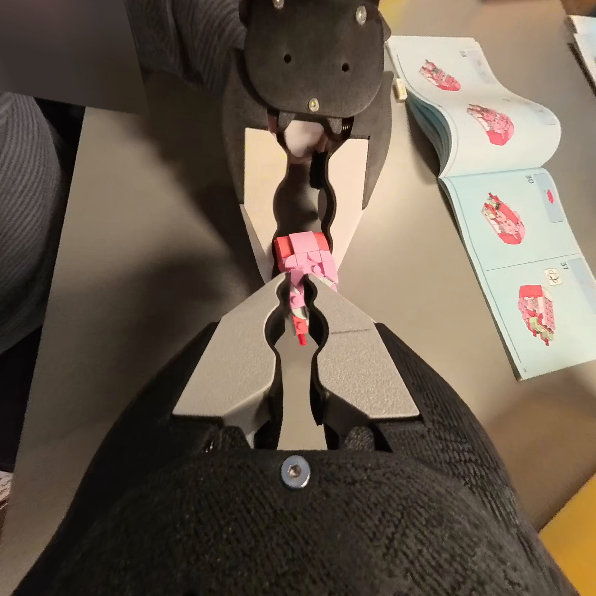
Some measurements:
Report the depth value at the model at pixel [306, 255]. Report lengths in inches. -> Depth: 6.3 inches.
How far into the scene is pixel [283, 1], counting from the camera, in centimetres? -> Maybe 11.6 centimetres.
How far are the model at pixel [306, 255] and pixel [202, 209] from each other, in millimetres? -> About 107 millimetres, straight-line.
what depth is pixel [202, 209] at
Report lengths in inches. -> Its depth is about 8.1 inches.
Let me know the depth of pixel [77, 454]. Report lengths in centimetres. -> Looks like 15.4 centimetres.
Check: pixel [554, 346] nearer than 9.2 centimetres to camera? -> No.
